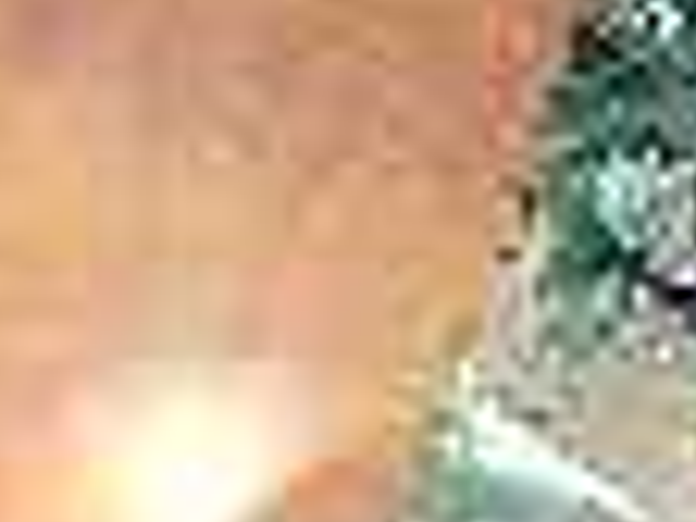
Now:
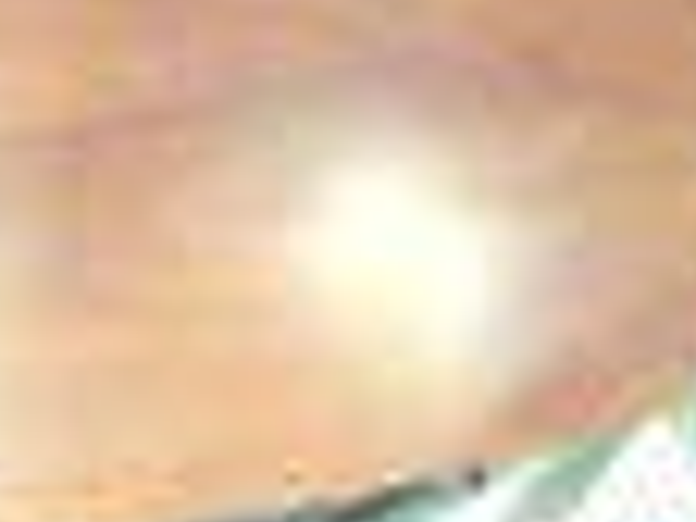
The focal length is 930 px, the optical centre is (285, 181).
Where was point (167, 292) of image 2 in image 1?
[71, 443]
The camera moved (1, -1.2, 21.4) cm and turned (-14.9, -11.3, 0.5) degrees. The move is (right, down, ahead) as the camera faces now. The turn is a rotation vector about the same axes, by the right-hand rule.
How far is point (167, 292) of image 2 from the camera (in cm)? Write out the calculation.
In image 1: (71, 443)
Lens distortion: too large to triangulate
Estimated depth ≈ 16.4 cm
